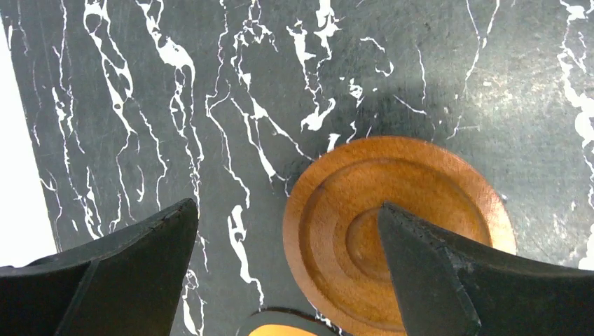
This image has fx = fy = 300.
<question>Determine how far the end effector tips are from the ringed orange-brown coaster at (396, 169).</question>
<answer>about 5.6 centimeters</answer>
